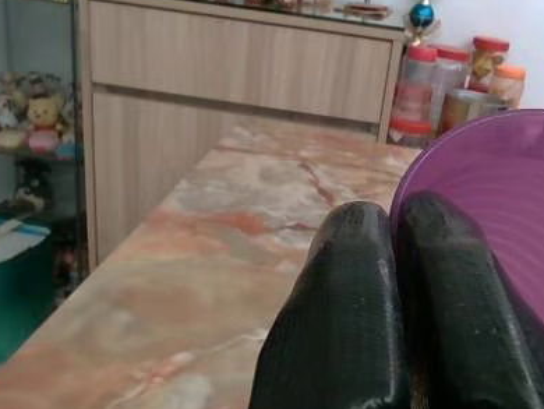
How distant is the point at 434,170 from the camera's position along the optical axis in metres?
0.118

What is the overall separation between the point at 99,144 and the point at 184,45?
273 mm

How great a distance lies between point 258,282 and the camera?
0.484 metres

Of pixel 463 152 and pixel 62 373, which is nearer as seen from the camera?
pixel 463 152

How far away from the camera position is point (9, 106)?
5.216 feet

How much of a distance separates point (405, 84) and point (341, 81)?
0.262m

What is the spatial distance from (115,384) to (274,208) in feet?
0.994

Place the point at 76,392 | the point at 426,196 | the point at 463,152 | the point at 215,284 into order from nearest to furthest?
the point at 426,196 → the point at 463,152 → the point at 76,392 → the point at 215,284

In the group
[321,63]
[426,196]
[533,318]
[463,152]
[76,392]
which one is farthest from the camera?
[321,63]

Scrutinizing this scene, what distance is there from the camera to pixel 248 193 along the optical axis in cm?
66.6

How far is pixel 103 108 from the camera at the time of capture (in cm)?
112.6

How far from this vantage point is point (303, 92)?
1.027m

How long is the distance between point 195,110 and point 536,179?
3.276ft

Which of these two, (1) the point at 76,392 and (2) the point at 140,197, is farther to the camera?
(2) the point at 140,197

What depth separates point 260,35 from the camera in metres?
1.004

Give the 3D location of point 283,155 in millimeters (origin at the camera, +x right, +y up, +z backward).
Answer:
(18, 70, -808)

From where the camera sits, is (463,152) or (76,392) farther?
(76,392)

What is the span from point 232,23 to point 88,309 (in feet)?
2.305

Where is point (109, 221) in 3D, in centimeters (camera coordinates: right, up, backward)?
(-33.1, -3.3, -122.4)

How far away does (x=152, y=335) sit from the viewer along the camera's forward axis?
409 mm

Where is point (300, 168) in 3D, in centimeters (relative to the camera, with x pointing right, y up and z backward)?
(4.0, 4.9, -76.4)

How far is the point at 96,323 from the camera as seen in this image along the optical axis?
0.417 meters

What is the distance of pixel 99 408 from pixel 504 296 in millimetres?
322
